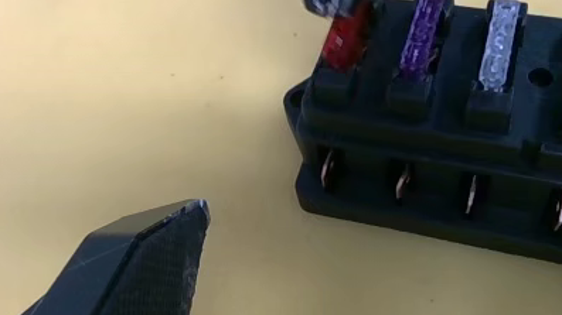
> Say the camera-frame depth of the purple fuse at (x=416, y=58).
The camera is 4.1 inches from the purple fuse at (x=416, y=58).
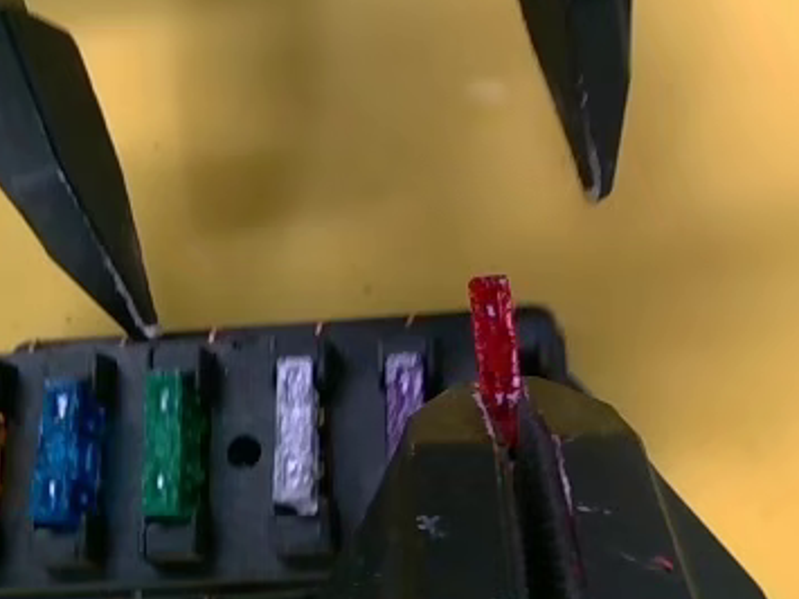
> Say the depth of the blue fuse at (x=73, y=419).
The camera is 4.6 inches from the blue fuse at (x=73, y=419).
